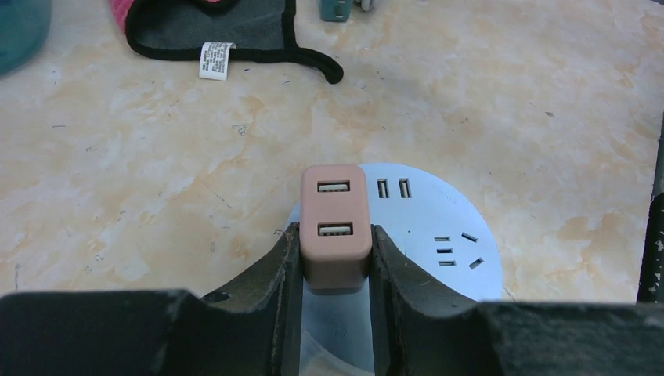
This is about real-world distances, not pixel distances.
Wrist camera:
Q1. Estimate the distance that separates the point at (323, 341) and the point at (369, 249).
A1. Close to 55 mm.

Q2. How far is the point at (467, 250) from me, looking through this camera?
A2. The depth is 170 mm.

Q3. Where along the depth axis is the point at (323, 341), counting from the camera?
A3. I'd estimate 144 mm.

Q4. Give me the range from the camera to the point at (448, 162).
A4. Roughly 238 mm from the viewpoint.

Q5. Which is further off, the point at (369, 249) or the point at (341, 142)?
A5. The point at (341, 142).

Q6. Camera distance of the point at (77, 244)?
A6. Depth: 181 mm.

